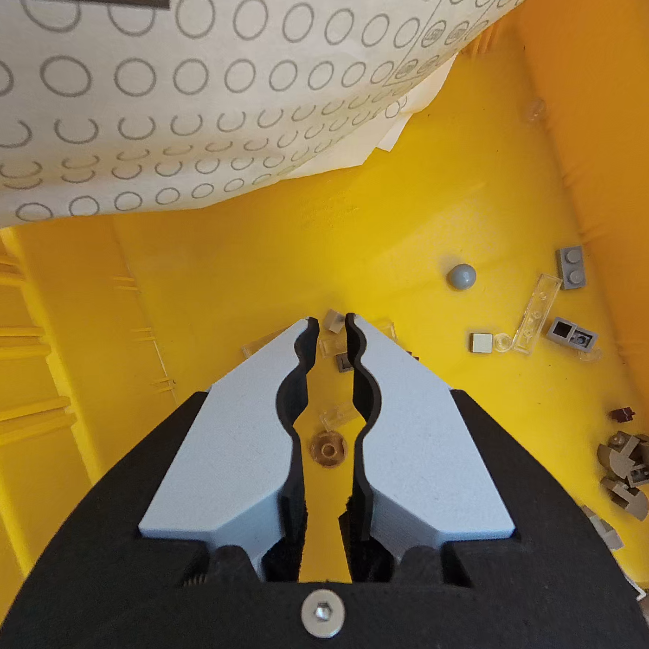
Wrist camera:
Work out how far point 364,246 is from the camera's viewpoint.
Roughly 6.2 in
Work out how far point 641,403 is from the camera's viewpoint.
Roughly 5.5 in
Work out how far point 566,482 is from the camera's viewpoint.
Roughly 5.7 in
